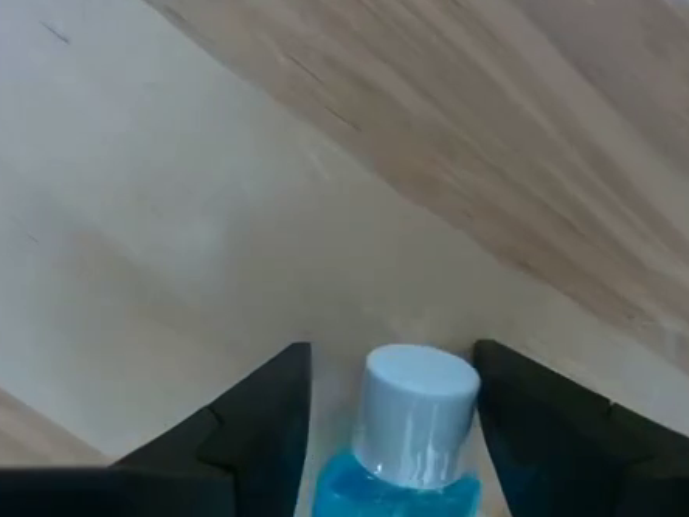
Query: To place the small blue bottle at the white cap at 419,381, would a person move it down or up in the picture?
Result: Up
Query: Quick check: is the white cap at 419,381 too wide for fingers that open to 32 millimeters?
Result: No
